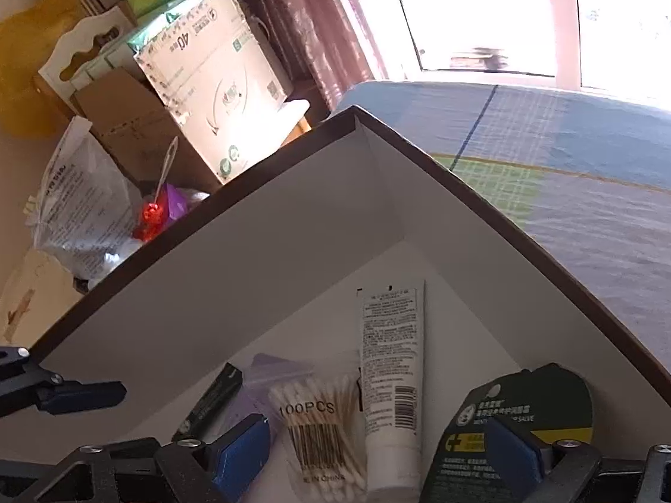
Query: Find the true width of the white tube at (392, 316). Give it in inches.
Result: It measures about 1.3 inches.
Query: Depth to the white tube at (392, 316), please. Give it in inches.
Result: It's about 11.1 inches away.
